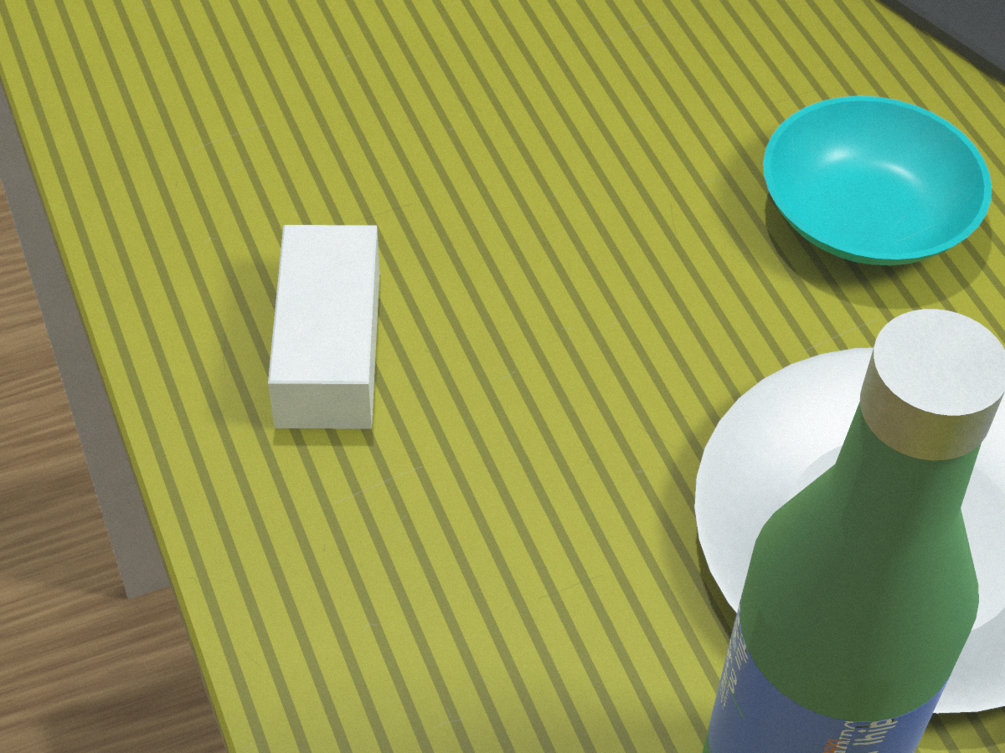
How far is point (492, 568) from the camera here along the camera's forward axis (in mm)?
615

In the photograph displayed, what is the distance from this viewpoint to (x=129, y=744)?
4.640 ft

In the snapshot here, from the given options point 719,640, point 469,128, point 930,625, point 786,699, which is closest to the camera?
point 930,625

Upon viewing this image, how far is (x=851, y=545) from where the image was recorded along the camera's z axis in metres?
0.418

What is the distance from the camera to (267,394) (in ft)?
2.169

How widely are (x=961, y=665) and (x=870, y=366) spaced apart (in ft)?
0.766

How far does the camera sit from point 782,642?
44.4 cm

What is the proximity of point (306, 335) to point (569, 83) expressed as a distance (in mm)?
201

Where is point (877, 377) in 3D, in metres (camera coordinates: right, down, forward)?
(0.083, 0.000, 0.380)

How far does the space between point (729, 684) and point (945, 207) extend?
299mm

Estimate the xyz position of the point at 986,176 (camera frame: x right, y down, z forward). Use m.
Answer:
(0.198, -0.082, 0.706)

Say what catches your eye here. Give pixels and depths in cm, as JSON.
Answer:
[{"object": "bottle", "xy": [868, 560], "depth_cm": 41.8}, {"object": "box", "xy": [325, 327], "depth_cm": 64.4}]

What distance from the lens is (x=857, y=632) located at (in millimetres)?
429

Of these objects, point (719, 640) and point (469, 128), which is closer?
point (719, 640)

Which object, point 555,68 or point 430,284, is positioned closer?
point 430,284

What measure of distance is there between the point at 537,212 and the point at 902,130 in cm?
16.0

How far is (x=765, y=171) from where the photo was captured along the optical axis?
0.705 meters

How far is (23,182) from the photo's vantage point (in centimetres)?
109.5
